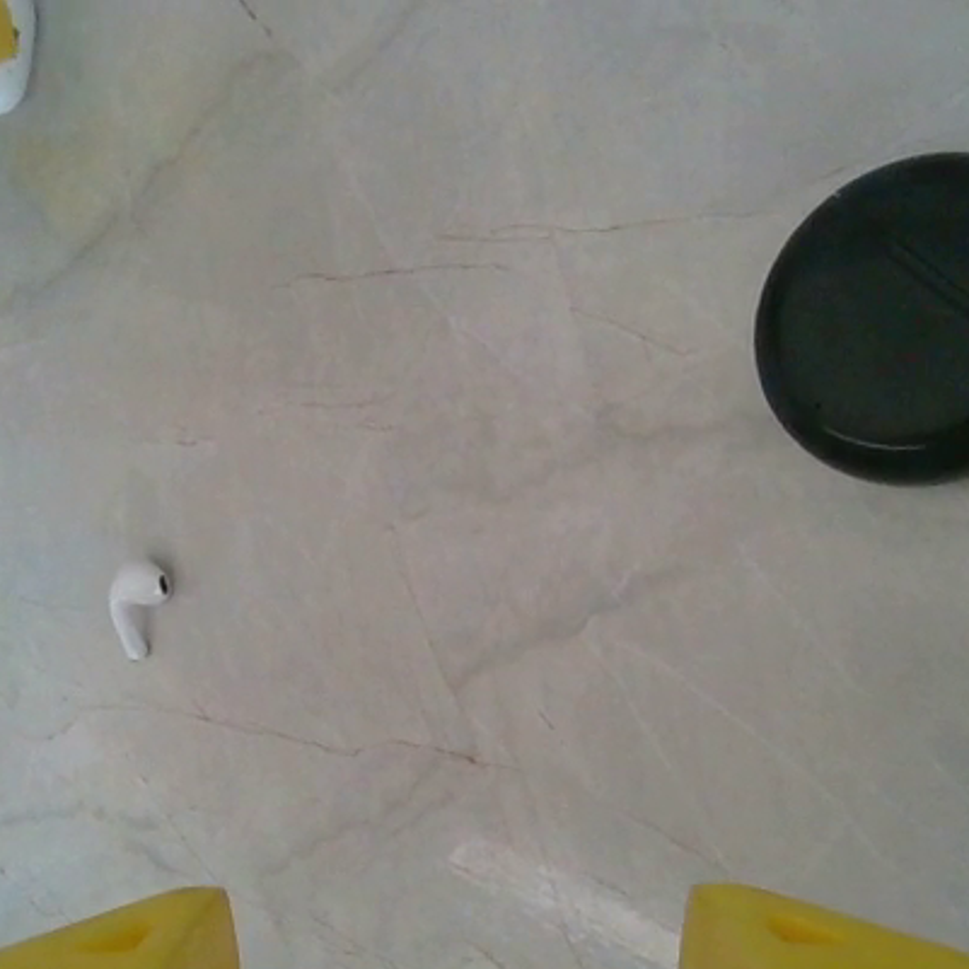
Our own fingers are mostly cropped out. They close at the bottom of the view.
Measured only along the gripper's pointing direction, how far away from the fingertips is the tiny white earbud at column 143, row 585? Give it in m.
Answer:
0.181 meters
With respect to the gripper, is the tiny white earbud at column 143, row 585 located on the left or on the right?
Answer:
Left
